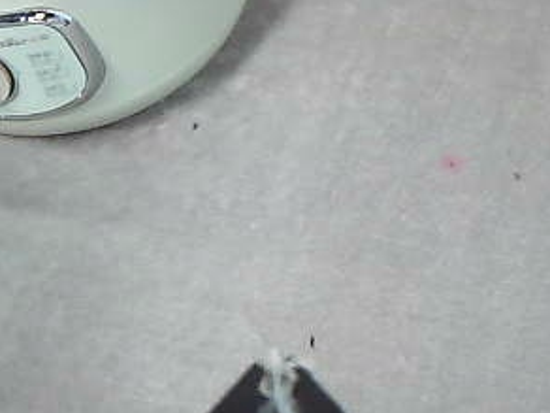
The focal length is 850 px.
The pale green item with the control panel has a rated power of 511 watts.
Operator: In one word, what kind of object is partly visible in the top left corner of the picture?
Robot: Appliance
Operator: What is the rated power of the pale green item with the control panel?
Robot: Its rated power is 511 watts.
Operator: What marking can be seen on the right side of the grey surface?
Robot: There is a small pinkish-red spot with a dark centre.
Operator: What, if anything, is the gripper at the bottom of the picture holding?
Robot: Nothing visible
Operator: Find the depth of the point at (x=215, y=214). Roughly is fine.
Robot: Around 487 mm.
